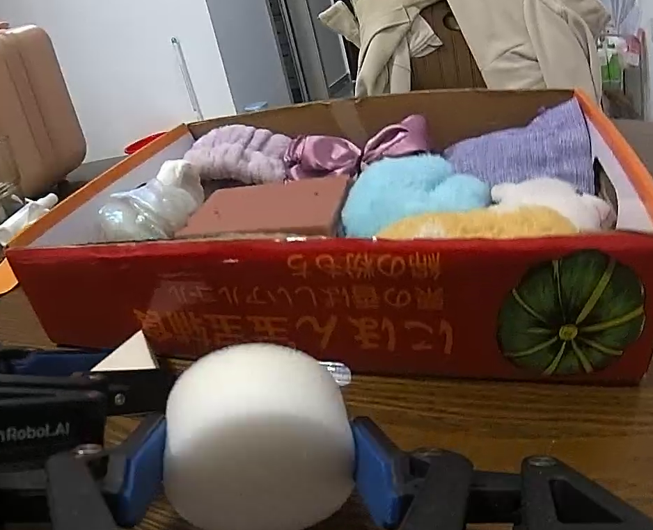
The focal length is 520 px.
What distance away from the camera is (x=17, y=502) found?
0.243 ft

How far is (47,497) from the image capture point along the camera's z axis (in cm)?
7.1

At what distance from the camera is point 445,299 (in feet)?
0.61

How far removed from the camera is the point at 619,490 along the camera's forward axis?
148 millimetres

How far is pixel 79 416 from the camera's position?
0.481 feet

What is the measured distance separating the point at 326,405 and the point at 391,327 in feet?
0.29

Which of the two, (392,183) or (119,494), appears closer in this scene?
(119,494)

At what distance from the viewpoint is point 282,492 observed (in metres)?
0.12

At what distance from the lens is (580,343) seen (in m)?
0.18

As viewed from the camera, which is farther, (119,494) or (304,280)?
(304,280)

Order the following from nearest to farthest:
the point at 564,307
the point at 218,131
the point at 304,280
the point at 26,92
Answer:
1. the point at 564,307
2. the point at 304,280
3. the point at 218,131
4. the point at 26,92

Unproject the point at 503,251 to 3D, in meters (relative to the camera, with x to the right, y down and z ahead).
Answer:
(0.060, -0.005, 0.170)

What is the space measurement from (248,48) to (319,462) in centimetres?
318.4

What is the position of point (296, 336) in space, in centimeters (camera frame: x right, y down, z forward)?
(-1.3, 3.1, 22.1)

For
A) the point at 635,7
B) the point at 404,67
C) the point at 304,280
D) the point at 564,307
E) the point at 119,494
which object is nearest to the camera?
the point at 119,494

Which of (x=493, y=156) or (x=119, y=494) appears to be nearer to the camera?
(x=119, y=494)

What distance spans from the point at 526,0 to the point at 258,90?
242.1 centimetres

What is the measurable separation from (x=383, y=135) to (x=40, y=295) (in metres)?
0.25

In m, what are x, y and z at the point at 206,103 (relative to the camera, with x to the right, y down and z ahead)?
(-0.666, -0.937, 2.813)

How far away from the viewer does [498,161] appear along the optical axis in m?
0.30

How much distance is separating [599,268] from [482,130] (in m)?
0.23

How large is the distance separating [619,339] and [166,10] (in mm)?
2941

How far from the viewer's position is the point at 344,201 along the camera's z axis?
31.8 cm
